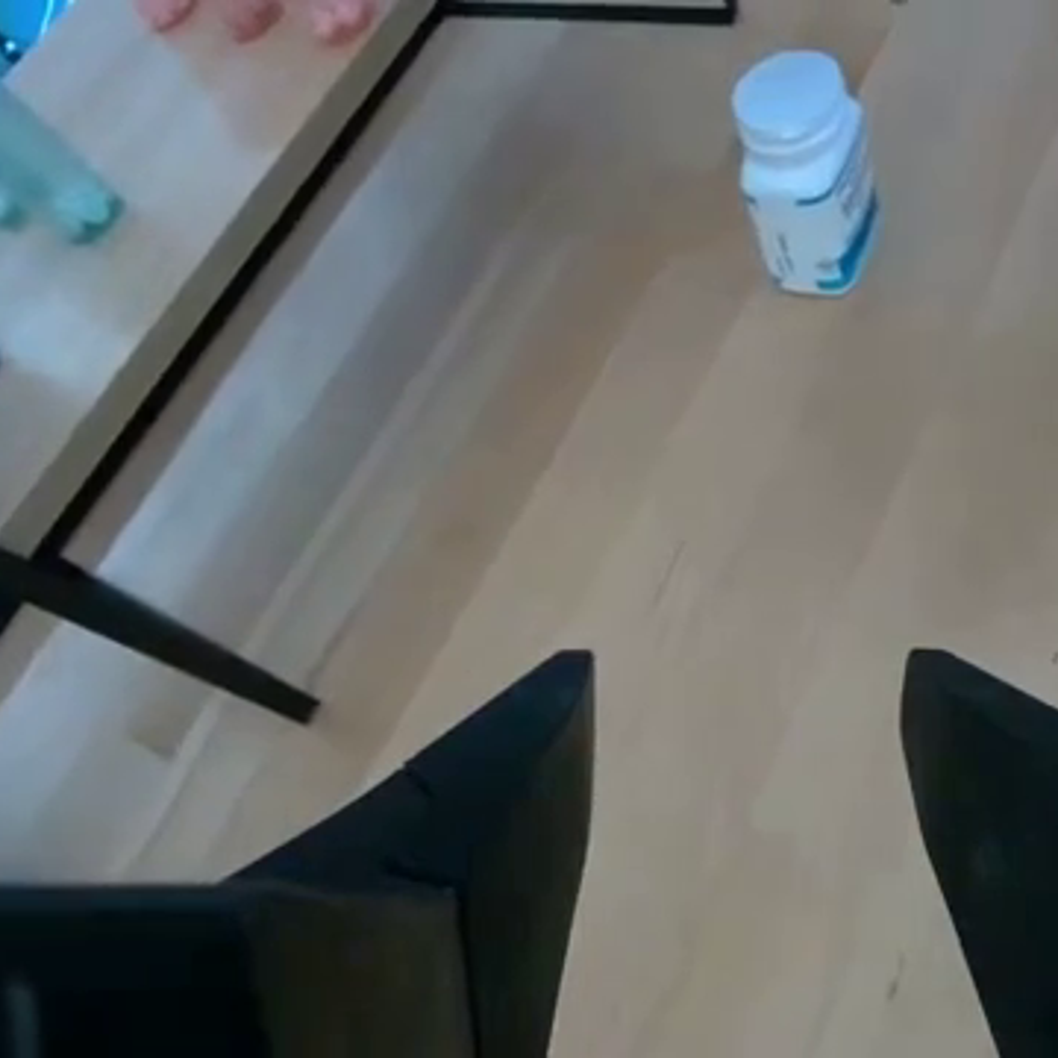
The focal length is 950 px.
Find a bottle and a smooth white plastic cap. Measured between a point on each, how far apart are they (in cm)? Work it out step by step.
Bottle: at (809, 192), depth ≈ 34.2 cm
Smooth white plastic cap: at (789, 92), depth ≈ 32.9 cm
Difference across the image ≈ 3.2 cm
Depth difference = 34.2 − 32.9 = 1.3 cm
Distance = √(difference across the image² + depth difference²) = √(3.2² + 1.3²) = 3.5 cm
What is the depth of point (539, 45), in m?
0.54
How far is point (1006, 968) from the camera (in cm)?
8.0
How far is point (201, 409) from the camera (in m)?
0.49
